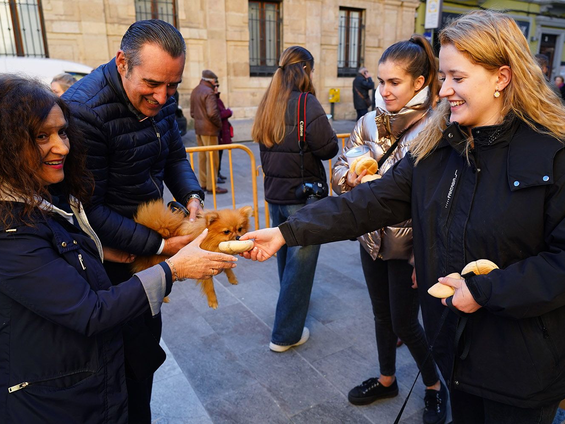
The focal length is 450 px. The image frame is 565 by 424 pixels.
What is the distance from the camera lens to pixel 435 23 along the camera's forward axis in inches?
436

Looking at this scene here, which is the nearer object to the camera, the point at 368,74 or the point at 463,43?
the point at 463,43

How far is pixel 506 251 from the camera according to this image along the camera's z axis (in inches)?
67.5

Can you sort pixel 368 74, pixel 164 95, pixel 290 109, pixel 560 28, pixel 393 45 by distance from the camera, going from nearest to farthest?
pixel 164 95, pixel 393 45, pixel 290 109, pixel 368 74, pixel 560 28

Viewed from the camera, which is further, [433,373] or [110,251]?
[433,373]

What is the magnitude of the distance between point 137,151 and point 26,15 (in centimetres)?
1302

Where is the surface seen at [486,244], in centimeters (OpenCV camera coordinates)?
(81, 13, 174)

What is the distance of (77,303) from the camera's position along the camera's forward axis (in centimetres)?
163

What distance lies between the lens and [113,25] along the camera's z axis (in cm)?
1332

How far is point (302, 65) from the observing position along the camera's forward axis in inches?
155

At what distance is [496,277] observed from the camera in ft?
5.32

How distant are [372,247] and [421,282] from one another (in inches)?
34.0

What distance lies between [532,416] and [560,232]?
79 centimetres

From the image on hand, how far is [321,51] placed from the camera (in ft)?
56.6

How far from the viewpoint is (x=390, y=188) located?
7.20 feet

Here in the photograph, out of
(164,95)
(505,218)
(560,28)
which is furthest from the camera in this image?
(560,28)

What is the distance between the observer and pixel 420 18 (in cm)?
2014

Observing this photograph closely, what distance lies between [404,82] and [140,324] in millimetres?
2143

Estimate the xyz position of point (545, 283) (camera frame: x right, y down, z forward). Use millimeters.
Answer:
(937, 255, 1568)

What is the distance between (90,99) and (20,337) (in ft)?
4.03

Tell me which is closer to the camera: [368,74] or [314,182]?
[314,182]

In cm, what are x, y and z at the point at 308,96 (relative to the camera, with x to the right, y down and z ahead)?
(23, -102, 391)

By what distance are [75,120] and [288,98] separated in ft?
6.97
